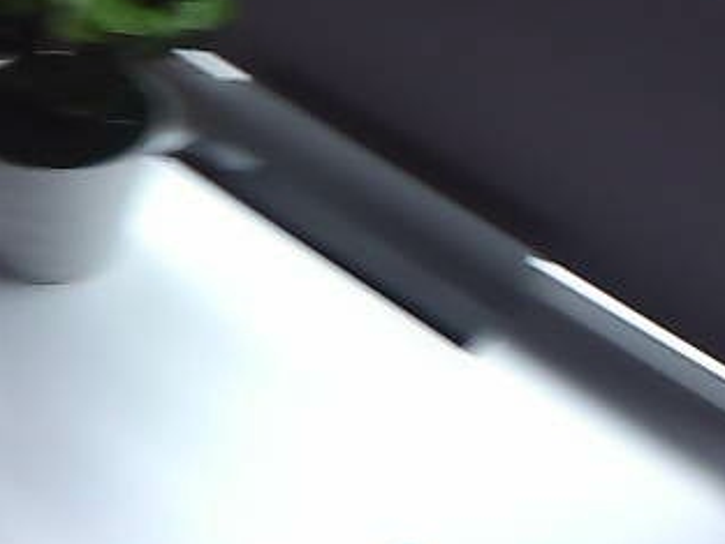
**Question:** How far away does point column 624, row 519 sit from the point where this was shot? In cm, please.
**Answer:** 80.9 cm

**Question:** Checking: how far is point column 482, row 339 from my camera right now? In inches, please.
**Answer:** 36.4 in

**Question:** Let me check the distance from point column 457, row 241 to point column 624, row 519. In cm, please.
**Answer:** 29.7 cm

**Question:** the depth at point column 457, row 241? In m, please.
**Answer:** 0.980 m

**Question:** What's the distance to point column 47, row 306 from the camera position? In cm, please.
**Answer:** 87.2 cm

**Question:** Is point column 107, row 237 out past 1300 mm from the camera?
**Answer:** No

